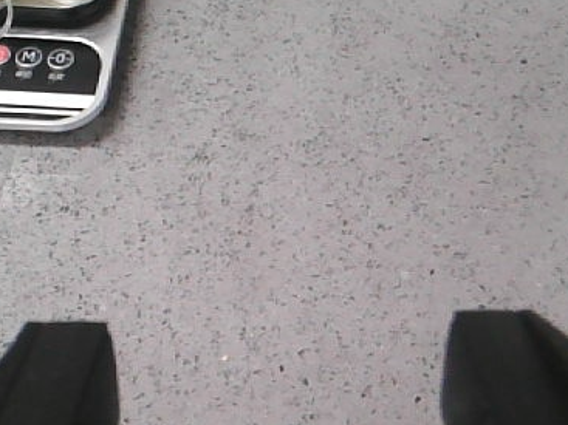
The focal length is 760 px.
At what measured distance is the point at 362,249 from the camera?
327 mm

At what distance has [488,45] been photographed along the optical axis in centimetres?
39.3

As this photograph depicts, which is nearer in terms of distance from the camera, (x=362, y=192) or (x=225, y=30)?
(x=362, y=192)

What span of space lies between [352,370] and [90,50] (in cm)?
18.8

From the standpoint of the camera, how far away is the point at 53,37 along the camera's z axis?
13.97 inches

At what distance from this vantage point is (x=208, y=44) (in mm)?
387

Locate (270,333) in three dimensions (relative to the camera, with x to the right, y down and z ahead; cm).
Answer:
(-0.6, 4.8, 30.6)

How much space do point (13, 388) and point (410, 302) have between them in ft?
0.79

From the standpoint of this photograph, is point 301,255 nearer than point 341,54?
Yes

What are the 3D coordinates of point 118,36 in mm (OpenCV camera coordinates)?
(-79, -85, 359)

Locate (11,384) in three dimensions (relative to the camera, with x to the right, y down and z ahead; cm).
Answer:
(-3.2, 2.0, 9.2)

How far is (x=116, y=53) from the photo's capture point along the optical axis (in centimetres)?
35.6

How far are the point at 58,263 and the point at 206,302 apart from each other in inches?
2.56

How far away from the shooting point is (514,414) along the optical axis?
0.290ft

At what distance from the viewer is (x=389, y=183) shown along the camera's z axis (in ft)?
1.13

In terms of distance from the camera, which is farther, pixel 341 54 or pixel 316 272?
pixel 341 54

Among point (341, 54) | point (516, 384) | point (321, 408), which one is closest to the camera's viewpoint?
point (516, 384)

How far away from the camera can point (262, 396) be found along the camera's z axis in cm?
29.3

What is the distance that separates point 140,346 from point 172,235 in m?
0.05

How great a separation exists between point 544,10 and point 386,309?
7.92 inches

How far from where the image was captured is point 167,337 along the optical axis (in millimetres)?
304

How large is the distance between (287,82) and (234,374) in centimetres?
15.0

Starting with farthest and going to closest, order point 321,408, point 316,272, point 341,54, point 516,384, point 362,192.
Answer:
point 341,54 > point 362,192 > point 316,272 > point 321,408 > point 516,384
